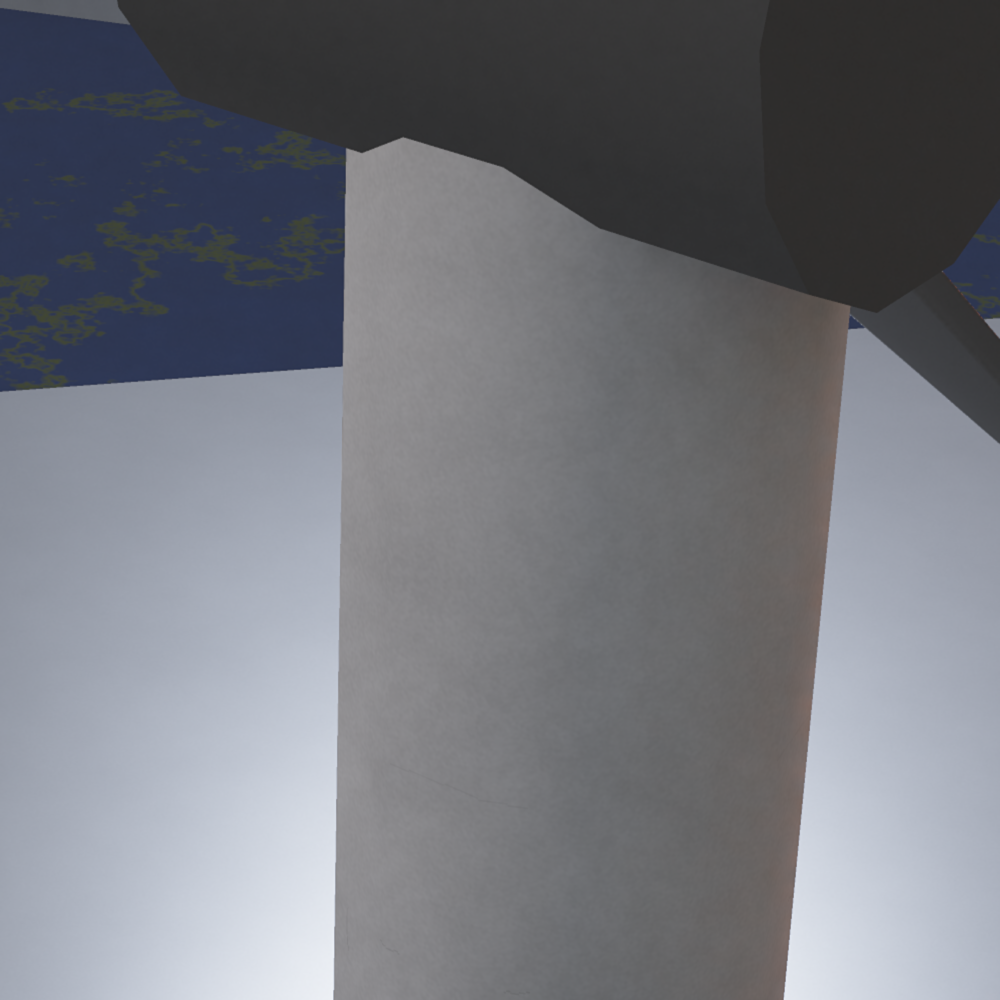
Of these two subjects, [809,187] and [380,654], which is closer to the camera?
[809,187]

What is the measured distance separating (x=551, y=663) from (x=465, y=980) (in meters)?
0.053

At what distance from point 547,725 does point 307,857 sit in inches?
23.44

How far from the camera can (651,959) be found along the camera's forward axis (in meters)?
0.452

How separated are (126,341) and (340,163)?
1.612 feet

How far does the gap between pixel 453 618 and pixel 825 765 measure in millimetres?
665

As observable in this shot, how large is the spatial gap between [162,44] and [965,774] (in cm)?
70.6

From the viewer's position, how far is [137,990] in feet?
3.131

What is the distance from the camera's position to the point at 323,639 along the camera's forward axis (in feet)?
3.730

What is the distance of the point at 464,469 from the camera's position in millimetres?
419

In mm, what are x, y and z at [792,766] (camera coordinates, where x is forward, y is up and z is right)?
(459, -36, 40)

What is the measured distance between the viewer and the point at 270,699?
1100 mm

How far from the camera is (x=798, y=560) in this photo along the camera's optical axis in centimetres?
43.7

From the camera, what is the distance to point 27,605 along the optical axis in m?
1.147

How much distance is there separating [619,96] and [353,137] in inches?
2.01

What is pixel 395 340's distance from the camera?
0.418 m

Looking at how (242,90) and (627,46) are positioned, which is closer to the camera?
(627,46)

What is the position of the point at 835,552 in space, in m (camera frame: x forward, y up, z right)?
(1.212, -0.019, 0.121)

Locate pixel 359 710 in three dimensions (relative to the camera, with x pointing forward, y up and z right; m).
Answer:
(0.452, -0.028, -0.019)

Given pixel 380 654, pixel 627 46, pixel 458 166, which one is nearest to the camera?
pixel 627 46

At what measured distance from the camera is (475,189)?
15.77 inches

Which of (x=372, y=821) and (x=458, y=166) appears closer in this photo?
(x=458, y=166)

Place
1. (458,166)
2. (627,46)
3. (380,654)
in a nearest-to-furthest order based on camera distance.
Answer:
(627,46)
(458,166)
(380,654)
